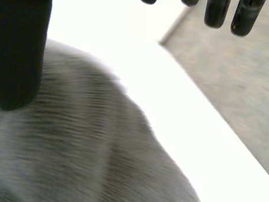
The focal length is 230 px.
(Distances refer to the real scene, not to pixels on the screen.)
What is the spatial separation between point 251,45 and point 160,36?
1.116ft

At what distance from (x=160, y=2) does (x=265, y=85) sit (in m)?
0.435

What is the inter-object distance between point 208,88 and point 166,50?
0.236m

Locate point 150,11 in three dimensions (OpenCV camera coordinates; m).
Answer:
(0.055, -0.311, 0.785)

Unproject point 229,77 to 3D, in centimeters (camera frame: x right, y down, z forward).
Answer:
(28.2, -7.1, 67.6)

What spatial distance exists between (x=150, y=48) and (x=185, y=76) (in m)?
0.151

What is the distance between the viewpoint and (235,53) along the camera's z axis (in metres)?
0.670

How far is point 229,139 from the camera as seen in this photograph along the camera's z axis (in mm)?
580

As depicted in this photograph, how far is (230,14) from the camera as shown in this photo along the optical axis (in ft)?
2.287

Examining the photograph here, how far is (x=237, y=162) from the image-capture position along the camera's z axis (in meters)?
0.521

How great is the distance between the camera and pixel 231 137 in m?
0.594

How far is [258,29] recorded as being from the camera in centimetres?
62.8

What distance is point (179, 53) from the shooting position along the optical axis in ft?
2.729

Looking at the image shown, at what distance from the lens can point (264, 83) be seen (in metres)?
0.597

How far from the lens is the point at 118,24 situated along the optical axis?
761 mm

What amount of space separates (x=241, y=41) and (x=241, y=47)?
1.8 centimetres

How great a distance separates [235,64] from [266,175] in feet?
1.018

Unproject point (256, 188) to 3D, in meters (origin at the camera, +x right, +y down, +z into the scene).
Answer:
(0.259, 0.184, 0.486)
